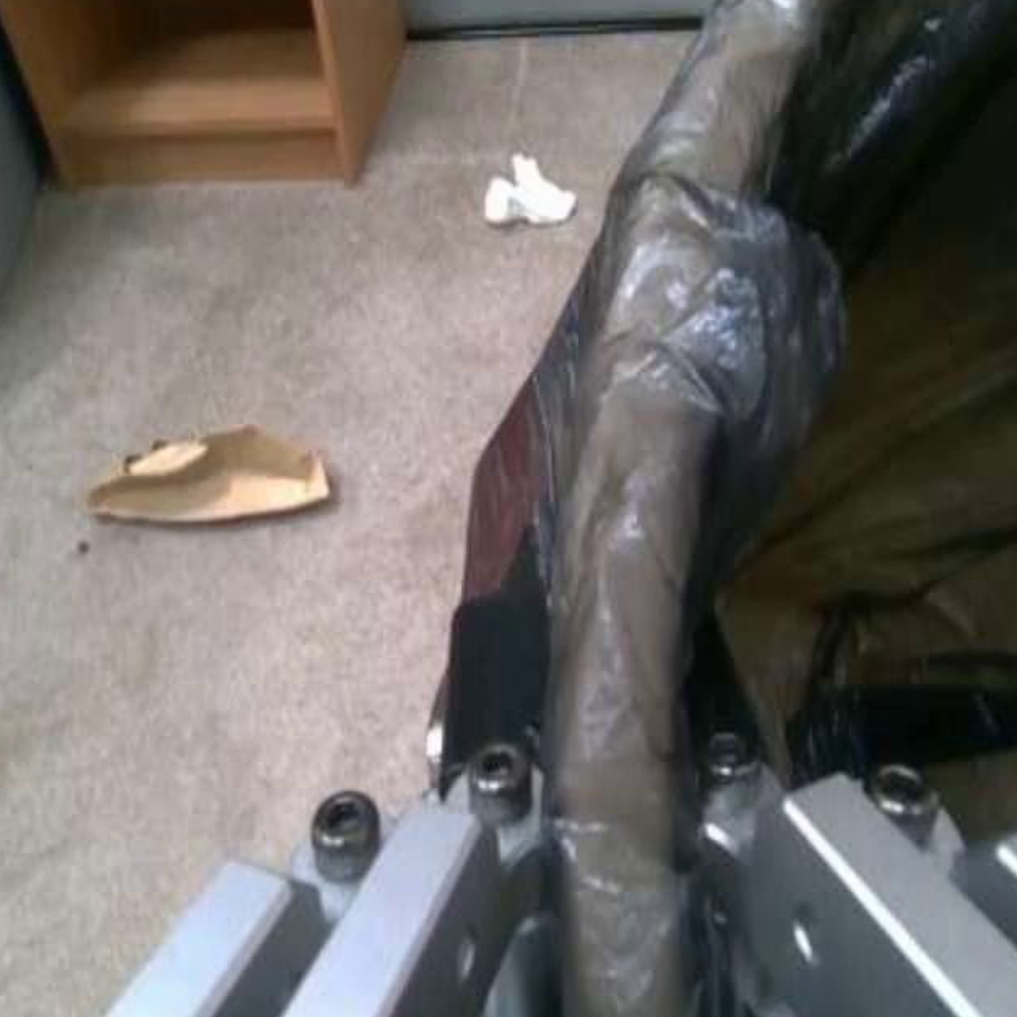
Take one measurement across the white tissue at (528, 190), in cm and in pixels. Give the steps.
True size ≈ 10.2 cm
Endpoints: (486, 190), (571, 190)
Size in the image = 571 − 486 = 85 px
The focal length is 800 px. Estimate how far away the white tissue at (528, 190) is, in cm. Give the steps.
Distance = focal length × true size / size in the image = 800 × 10.2 / 85 = 96.0 cm
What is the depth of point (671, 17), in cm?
116.2
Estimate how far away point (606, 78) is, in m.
1.12
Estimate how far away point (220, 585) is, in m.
0.72
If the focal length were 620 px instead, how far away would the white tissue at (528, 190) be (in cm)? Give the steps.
Distance = focal length × true size / size in the image = 620 × 10.2 / 85 = 74.4 cm
